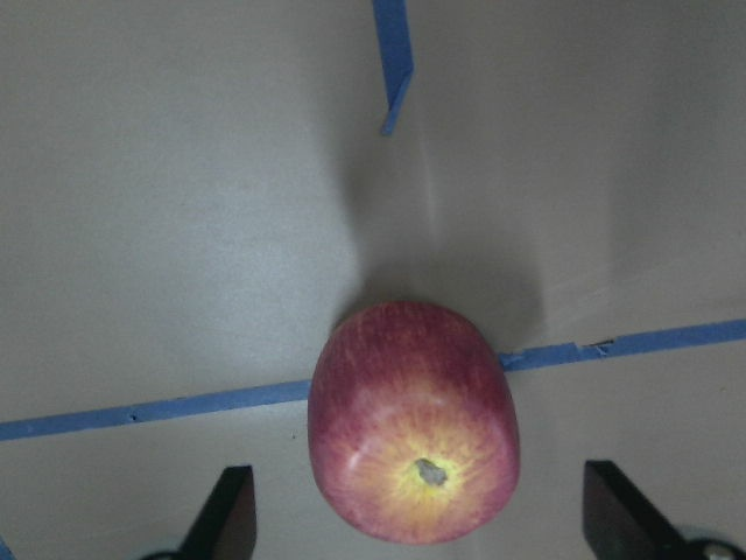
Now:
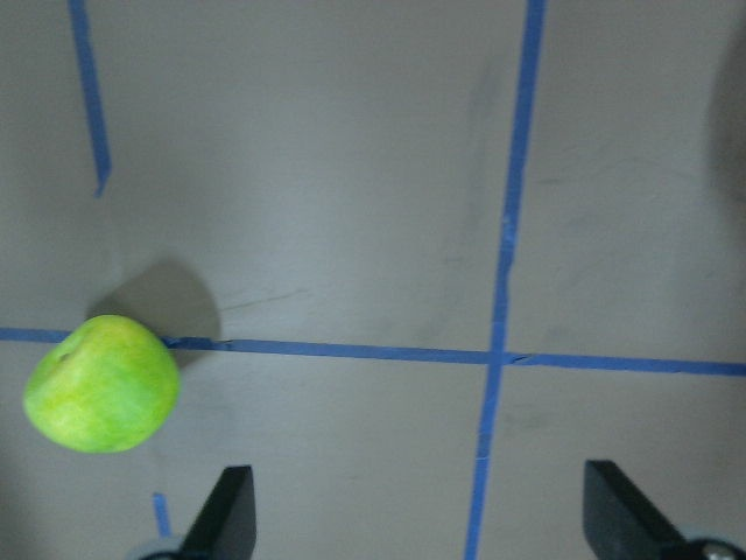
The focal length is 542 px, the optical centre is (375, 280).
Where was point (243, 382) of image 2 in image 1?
[624, 403]
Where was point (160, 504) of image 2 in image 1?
out of view
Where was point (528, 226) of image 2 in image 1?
out of view
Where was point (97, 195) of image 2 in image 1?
[386, 131]
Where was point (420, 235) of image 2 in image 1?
out of view
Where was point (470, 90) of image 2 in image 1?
out of view
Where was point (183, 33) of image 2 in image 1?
out of view
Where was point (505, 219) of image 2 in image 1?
out of view
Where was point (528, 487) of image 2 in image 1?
out of view
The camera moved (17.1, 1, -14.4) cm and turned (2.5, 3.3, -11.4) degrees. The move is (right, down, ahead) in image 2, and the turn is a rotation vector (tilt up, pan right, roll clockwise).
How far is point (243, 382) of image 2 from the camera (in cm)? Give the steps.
Same point in image 1: (624, 403)
Lens distortion: small
Corrected for the turn = (624, 403) rotated by (-2.5, -3.3, 11.4) degrees = (559, 468)
Shift in x = 559 - 243 = 316 px
Pixels from centre = 559 - 375 = 184 px
Depth = (focal length * move right - pixels from centre * move ahead) / shift = (542 * 17.1 - 184 * (-14.4)) / 316 = (9268.2 - (-2649.6)) / 316 = 11917.8 / 316 = 37.7 cm
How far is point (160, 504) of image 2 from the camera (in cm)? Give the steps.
Same point in image 1: out of view, so can't triangulate
Depth ≈ 42.6 cm
